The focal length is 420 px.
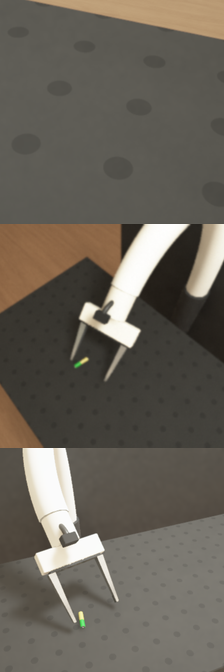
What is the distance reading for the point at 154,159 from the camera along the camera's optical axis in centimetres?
22.0

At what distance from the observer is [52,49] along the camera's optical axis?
290 mm

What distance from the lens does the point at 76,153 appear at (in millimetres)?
219

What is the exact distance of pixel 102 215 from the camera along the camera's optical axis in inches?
7.55

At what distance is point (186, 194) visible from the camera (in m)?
0.205

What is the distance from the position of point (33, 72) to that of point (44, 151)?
70 mm

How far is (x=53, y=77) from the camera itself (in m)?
0.266

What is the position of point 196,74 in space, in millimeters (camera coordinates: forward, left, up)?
(281, -57, 25)

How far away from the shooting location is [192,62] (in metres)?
0.292

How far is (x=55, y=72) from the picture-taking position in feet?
0.885

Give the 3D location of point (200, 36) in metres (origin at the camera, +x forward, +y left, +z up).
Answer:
(0.319, -0.067, 0.057)

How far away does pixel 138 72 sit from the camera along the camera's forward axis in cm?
27.7

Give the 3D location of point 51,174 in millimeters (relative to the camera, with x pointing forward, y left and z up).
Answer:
(207, 30, -31)
